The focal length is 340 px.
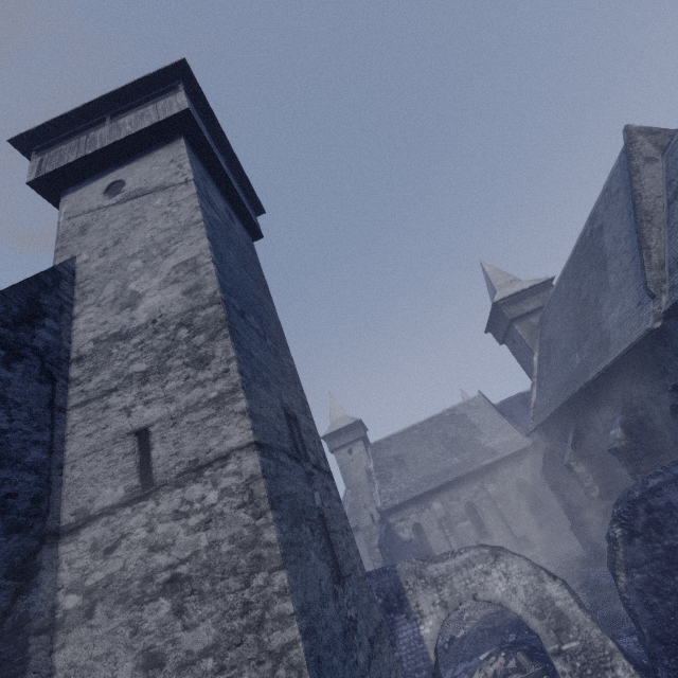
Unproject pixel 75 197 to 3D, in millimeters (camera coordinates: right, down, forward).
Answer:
(-5691, -3057, 7328)

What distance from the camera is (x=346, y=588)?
4602 mm

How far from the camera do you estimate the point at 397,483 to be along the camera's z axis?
28844mm

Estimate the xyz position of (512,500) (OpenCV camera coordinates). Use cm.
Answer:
(1311, 1223, 2566)

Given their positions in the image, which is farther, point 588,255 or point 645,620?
point 588,255

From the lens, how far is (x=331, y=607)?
12.6 feet

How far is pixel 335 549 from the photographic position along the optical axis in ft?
15.9

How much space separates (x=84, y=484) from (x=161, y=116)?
23.8 ft

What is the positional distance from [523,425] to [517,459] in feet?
11.4

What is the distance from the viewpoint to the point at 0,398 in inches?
156

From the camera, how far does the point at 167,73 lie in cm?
773

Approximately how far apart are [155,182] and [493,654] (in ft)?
58.1

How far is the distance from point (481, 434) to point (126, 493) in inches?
1195

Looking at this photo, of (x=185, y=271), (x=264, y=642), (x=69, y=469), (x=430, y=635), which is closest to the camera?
(x=264, y=642)

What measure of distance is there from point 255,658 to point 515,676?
12.7 metres

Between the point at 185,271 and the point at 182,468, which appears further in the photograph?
the point at 185,271

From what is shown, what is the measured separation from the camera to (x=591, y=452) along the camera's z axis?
15008 mm

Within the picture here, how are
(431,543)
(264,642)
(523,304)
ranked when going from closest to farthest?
(264,642)
(523,304)
(431,543)

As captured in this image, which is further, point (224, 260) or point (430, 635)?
point (430, 635)

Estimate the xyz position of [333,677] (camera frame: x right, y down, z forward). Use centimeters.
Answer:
(-5, 317, 317)

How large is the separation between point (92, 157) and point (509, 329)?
24.1m

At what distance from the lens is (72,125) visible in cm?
788

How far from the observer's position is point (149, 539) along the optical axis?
143 inches
